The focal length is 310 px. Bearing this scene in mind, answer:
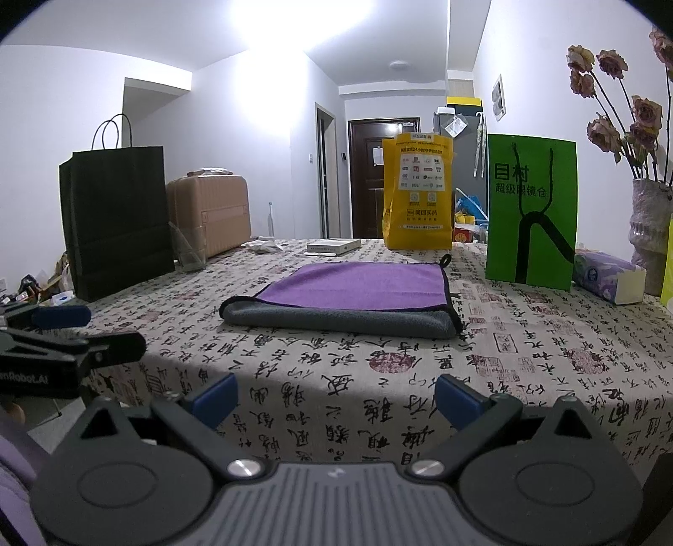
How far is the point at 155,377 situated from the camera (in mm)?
312

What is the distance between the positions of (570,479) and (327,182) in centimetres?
450.3

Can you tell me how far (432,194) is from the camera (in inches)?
28.70

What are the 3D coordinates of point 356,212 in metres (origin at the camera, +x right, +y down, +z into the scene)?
(0.298, -1.463, 4.944)

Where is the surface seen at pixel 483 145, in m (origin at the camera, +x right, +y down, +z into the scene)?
(1.515, -1.650, 2.730)

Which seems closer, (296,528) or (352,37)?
(296,528)

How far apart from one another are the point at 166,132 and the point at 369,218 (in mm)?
3344

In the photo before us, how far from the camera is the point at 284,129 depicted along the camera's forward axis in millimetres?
2827

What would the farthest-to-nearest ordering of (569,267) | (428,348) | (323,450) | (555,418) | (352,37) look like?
(352,37) > (569,267) > (428,348) > (323,450) > (555,418)

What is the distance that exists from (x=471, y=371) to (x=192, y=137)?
3.922m

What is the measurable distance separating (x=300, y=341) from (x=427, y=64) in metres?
4.440

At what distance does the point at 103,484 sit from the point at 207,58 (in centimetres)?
411.1

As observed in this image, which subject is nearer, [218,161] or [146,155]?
[146,155]

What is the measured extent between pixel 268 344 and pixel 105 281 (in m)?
0.484

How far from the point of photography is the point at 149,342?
0.336 m

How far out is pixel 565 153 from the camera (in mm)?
385

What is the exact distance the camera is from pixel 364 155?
4660 mm

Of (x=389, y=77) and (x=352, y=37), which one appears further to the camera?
(x=389, y=77)

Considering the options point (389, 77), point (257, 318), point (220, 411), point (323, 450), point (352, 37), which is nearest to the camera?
point (220, 411)

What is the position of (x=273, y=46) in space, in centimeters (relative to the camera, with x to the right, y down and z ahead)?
(-71.9, -281.8, 252.6)

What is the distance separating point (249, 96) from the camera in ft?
9.098

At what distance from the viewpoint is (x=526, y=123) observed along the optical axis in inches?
55.53

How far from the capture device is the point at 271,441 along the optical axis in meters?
0.282
